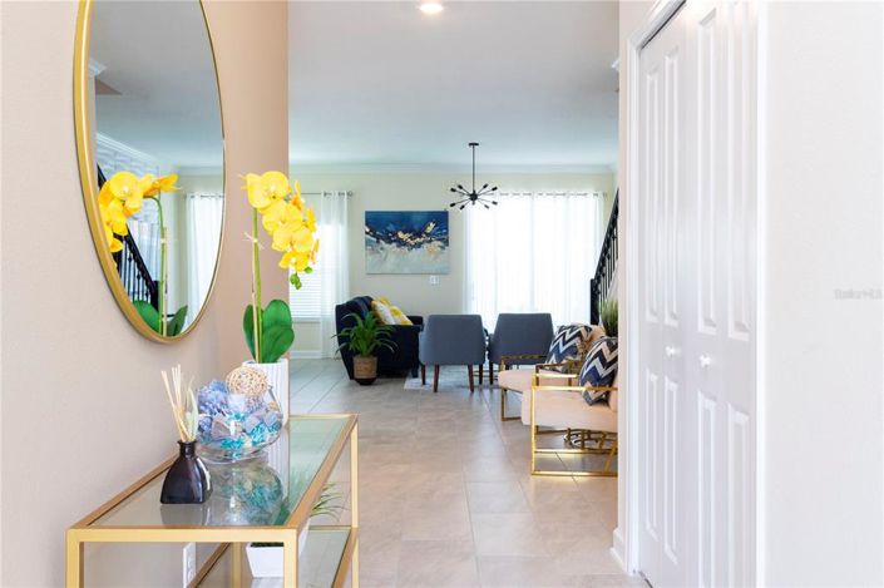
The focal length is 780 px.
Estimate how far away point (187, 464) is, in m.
1.335
